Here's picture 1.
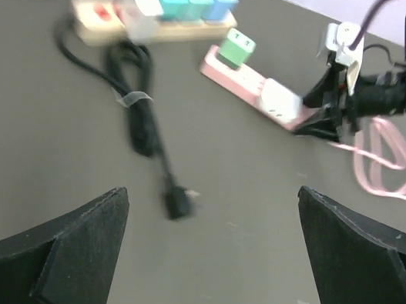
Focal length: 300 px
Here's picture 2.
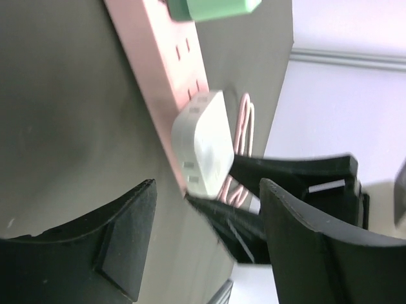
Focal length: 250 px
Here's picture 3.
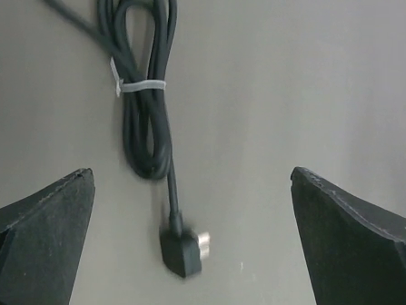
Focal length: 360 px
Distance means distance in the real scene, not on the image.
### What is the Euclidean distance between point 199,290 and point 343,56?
roughly 12.1 inches

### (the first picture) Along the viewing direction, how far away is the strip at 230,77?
roughly 17.8 inches

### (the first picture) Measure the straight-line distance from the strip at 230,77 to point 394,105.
roughly 8.8 inches

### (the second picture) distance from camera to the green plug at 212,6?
roughly 4.9 inches

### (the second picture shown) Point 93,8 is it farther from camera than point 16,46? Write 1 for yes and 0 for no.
1

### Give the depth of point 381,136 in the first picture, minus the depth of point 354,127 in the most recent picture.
6.5 inches

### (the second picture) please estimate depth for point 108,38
roughly 5.7 inches

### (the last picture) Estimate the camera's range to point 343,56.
roughly 16.5 inches

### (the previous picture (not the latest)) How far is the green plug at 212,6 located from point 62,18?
roughly 2.8 inches

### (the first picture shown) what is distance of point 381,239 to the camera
roughly 3.2 inches

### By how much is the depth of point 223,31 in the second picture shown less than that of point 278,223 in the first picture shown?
5.3 inches

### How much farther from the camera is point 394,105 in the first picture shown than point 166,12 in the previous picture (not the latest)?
9.1 inches

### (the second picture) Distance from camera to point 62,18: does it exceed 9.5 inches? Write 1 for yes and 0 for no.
0

